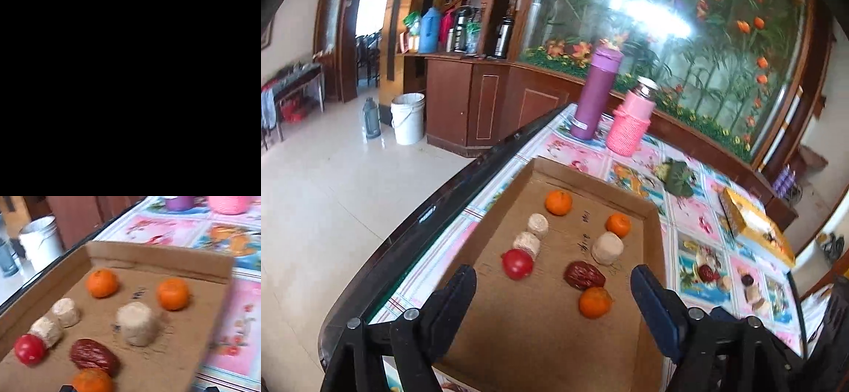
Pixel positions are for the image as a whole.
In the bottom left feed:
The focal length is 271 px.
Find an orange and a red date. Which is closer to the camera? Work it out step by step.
Orange: pixel (94, 389), depth ≈ 19.1 cm
Red date: pixel (95, 355), depth ≈ 21.6 cm
Compare the depths: 19.1 < 21.6
Closer to the camera: orange
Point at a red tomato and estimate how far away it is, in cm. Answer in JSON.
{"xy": [30, 350], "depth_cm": 23.6}
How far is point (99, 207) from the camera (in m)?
1.465
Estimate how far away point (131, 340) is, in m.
0.238
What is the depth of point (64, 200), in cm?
153.7
